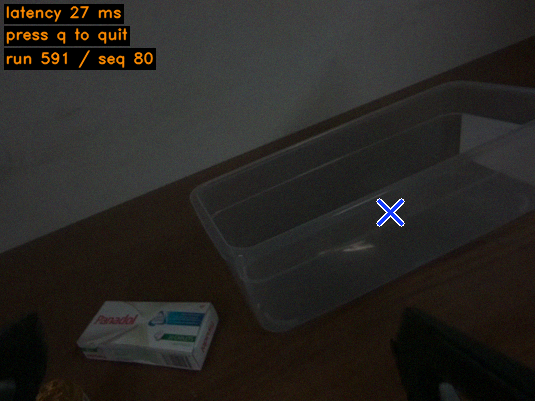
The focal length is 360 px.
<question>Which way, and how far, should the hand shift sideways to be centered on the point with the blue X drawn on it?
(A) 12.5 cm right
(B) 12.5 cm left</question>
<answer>(A) 12.5 cm right</answer>
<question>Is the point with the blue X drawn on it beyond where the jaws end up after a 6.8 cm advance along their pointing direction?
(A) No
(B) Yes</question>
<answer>(B) Yes</answer>
